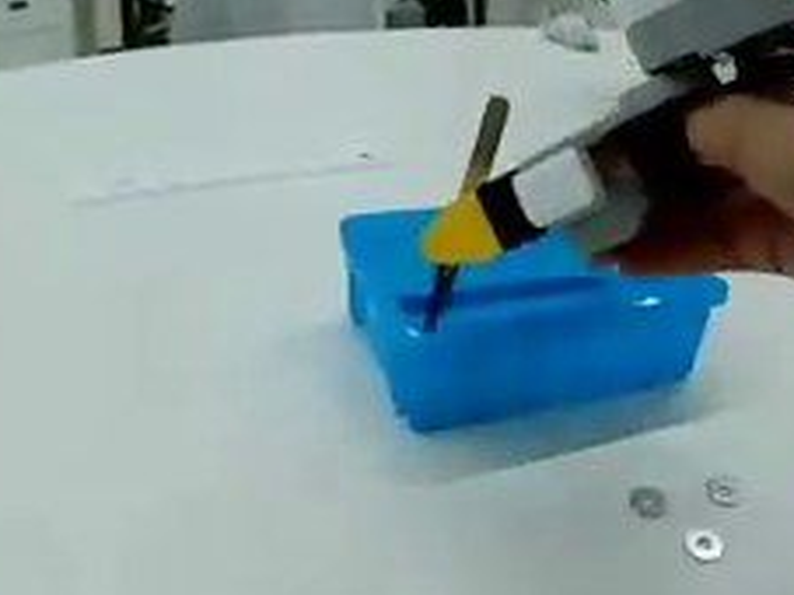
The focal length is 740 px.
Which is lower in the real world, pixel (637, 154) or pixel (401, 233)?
pixel (401, 233)
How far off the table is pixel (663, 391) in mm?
about 0 mm
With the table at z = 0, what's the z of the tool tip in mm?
about 110 mm
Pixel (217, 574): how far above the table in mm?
about 0 mm
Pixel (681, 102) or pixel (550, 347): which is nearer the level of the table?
pixel (550, 347)
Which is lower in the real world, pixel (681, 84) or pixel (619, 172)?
pixel (619, 172)
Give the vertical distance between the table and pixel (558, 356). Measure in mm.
about 33 mm
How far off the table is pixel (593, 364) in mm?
about 24 mm
